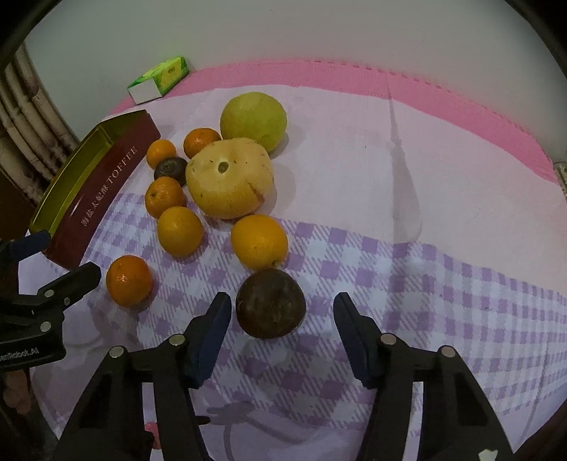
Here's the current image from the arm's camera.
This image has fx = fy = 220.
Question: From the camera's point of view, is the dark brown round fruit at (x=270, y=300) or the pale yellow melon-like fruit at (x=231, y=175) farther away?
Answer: The farther one is the pale yellow melon-like fruit.

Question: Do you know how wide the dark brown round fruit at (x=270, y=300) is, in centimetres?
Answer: I'd say 4.1 centimetres.

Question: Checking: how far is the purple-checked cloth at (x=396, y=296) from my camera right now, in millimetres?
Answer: About 132 millimetres.

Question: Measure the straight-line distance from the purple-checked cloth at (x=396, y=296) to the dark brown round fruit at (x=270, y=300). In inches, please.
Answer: Best guess: 3.4 inches.

